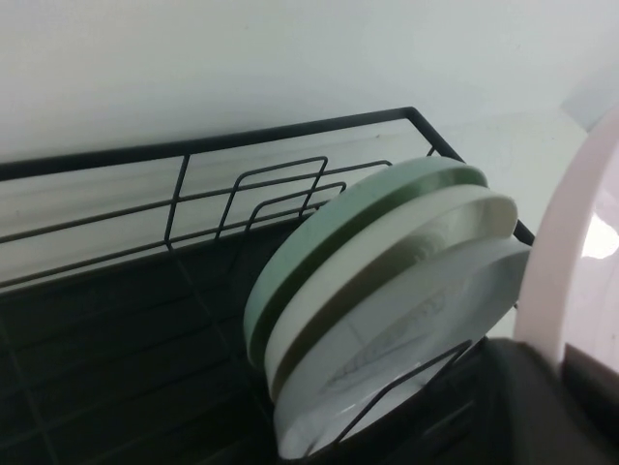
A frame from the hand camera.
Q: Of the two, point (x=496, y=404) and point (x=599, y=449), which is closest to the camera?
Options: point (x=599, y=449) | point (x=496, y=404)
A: point (x=599, y=449)
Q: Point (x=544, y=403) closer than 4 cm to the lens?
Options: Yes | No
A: No
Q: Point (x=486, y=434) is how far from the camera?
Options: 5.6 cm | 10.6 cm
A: 10.6 cm
